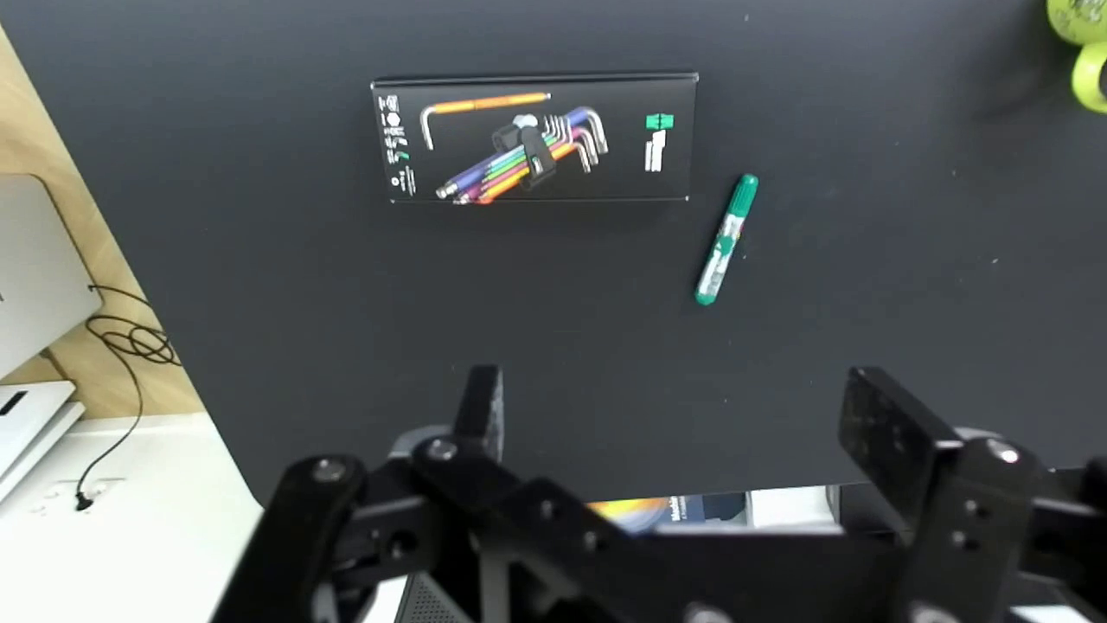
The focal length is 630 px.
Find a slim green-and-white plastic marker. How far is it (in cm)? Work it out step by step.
Location: (726, 242)
Endpoints: (701, 304), (751, 174)
Size in pixels = sqrt((751 - 701)^2 + (304 - 174)^2) = 139 px
True size ≈ 12.0 cm
Distance = focal length * true size / size in pixels = 630 * 12.0 / 139 = 54.4 cm
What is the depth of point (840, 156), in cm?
51.5
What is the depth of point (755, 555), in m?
0.091
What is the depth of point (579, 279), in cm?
58.1
